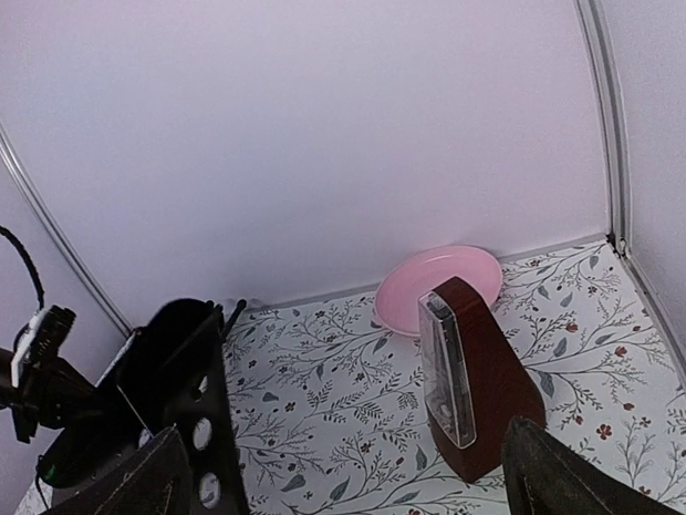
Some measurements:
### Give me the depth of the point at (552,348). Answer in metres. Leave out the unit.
0.399

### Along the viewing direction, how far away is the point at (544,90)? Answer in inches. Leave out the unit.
17.4

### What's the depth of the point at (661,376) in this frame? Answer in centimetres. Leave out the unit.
29.2

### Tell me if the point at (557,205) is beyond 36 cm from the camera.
Yes

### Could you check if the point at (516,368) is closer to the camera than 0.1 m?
No

